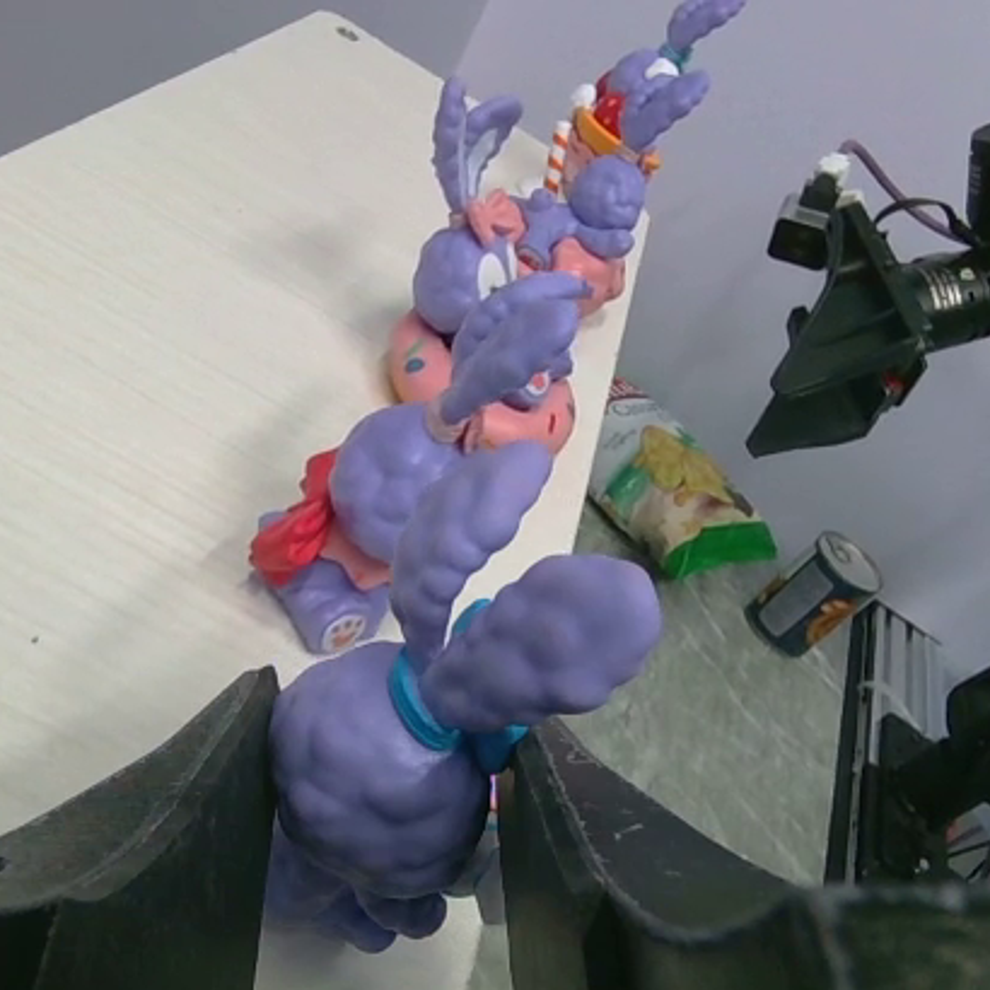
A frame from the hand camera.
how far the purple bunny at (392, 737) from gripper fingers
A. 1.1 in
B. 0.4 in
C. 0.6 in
A

